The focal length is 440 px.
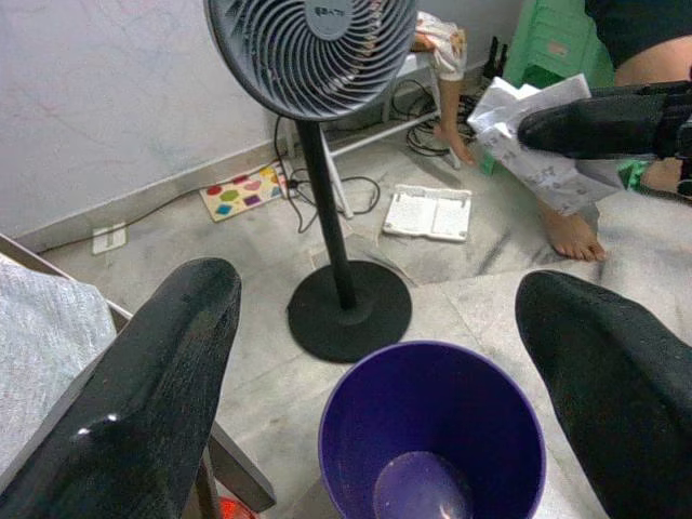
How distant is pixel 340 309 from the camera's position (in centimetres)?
102.9

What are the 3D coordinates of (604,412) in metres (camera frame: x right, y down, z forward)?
(0.041, 0.025, 0.071)

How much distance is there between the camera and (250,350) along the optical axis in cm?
99.2

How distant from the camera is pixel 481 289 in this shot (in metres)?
1.061

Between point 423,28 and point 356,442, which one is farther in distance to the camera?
point 423,28

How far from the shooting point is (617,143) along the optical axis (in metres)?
0.221

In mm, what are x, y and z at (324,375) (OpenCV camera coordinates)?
(-54, 252, 944)

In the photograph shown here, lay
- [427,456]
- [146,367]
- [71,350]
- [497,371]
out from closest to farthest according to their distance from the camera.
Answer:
[146,367], [71,350], [497,371], [427,456]

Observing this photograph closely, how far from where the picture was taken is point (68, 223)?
1.244 m

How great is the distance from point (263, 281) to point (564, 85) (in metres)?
0.962

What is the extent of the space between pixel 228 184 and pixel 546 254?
0.964 metres

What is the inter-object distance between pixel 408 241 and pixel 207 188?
0.672 m

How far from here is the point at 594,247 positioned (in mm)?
1088

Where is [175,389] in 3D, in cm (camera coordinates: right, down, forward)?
(-2.6, 2.0, 6.5)

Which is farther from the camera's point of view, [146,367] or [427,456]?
[427,456]

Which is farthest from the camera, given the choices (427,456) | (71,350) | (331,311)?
(331,311)

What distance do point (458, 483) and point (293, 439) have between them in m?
0.319

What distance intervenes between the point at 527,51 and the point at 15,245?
1.165 meters

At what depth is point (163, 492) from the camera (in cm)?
6.5

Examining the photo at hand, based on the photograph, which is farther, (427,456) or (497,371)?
(427,456)

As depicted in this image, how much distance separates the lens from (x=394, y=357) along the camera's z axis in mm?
647

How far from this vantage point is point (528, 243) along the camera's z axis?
45.22 inches

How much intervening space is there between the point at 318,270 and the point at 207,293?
40.82 inches
